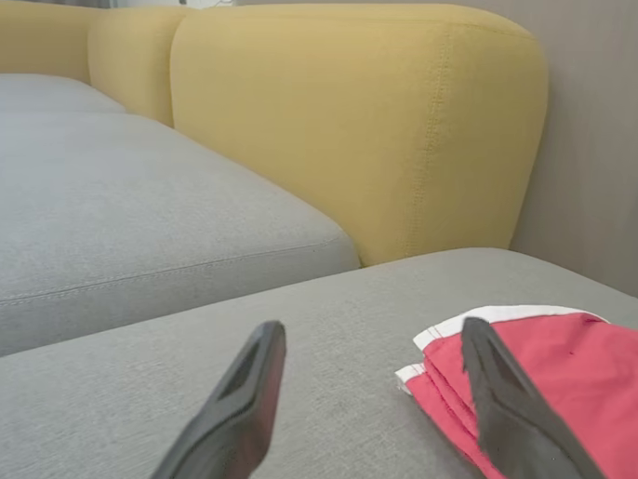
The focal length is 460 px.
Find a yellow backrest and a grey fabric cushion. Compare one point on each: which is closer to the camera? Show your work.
Yellow backrest: at (372, 100), depth ≈ 70.9 cm
Grey fabric cushion: at (99, 229), depth ≈ 57.0 cm
Compare the depths: 57.0 < 70.9
Closer to the camera: grey fabric cushion
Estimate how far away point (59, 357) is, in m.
0.326
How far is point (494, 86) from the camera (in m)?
0.677
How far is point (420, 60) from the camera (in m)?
0.646
